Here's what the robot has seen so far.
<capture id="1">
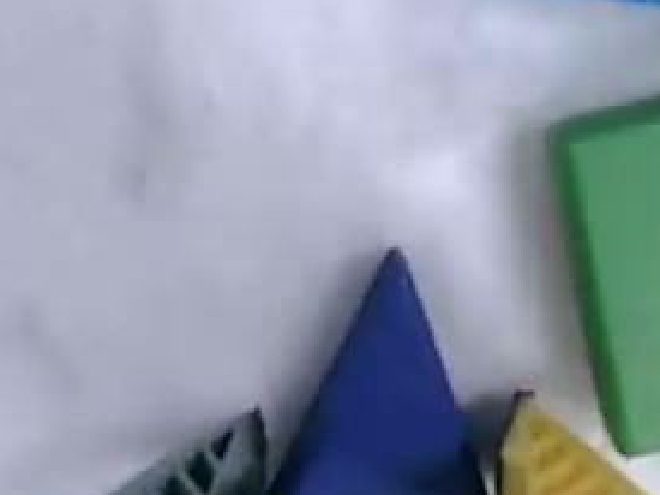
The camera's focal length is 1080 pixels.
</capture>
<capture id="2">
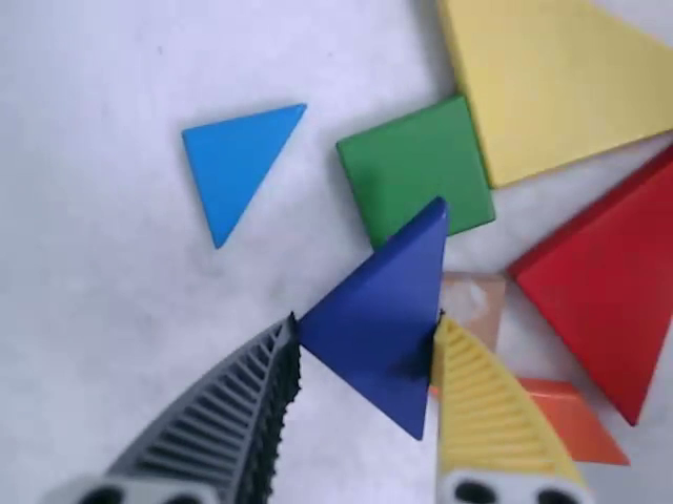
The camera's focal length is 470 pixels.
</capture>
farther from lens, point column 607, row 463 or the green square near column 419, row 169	point column 607, row 463
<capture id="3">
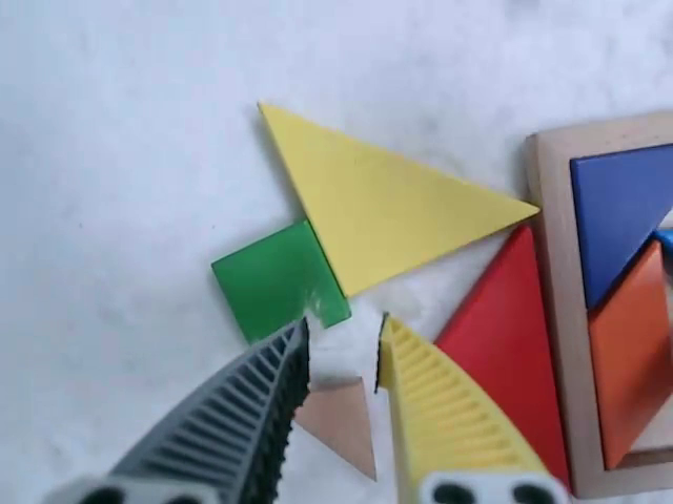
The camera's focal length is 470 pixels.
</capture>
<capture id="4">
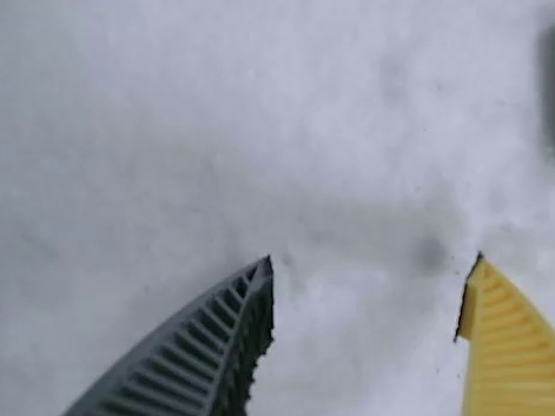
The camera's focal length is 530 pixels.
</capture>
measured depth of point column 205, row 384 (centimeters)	9.1
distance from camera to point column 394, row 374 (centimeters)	13.9
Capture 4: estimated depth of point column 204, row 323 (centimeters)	10.6
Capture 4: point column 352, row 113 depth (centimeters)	12.5
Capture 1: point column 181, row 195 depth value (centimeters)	11.2
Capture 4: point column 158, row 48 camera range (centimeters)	12.6
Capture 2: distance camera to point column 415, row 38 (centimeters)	12.5
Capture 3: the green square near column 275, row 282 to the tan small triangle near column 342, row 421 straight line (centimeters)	5.5
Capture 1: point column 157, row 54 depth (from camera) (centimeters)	10.7
